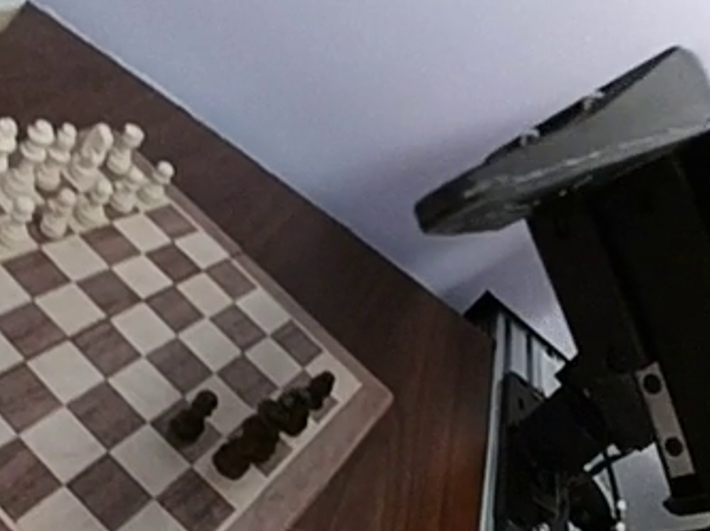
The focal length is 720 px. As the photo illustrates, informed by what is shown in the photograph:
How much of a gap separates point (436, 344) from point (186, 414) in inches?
12.61

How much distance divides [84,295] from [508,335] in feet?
1.546

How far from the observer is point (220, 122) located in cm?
72.7

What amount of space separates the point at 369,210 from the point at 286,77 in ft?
0.518

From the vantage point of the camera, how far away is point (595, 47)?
2.043 ft

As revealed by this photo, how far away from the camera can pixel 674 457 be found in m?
0.180

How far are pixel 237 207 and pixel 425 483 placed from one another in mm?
268

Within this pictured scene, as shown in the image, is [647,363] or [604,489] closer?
[647,363]

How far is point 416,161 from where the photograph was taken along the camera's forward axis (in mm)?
701

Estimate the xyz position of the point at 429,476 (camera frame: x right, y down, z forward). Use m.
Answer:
(0.051, 0.143, 0.470)

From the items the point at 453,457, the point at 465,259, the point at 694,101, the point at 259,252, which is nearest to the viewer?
the point at 694,101

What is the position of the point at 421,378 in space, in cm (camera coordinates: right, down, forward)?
(5.2, 8.9, 55.9)

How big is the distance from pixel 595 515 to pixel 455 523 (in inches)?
6.93

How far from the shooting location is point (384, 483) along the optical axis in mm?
438

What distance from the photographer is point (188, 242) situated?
0.460 m

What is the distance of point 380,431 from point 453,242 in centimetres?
30.3

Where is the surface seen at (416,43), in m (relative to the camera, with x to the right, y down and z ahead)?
(0.057, -0.210, 0.656)

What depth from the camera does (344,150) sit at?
71.1 centimetres

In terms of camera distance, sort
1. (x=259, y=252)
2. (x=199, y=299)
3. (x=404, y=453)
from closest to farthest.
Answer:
1. (x=199, y=299)
2. (x=404, y=453)
3. (x=259, y=252)

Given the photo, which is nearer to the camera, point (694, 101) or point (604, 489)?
point (694, 101)

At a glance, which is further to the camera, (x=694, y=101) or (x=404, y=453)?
(x=404, y=453)

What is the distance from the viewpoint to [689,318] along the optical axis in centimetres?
17.2

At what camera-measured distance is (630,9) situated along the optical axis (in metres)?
0.602
